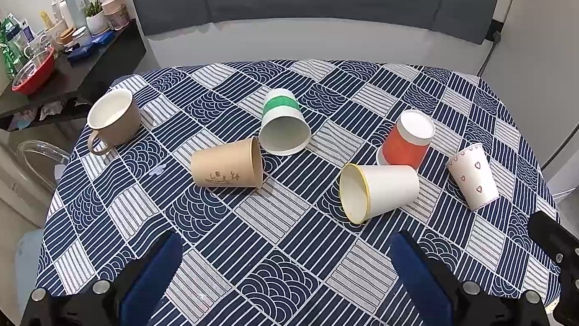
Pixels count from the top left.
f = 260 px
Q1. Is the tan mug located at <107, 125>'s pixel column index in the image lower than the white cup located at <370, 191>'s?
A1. yes

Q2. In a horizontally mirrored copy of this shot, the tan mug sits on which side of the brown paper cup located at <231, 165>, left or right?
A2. right

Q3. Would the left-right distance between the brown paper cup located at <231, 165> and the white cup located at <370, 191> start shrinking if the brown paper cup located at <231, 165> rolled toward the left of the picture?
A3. no

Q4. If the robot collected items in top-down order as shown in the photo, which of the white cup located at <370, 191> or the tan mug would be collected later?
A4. the white cup

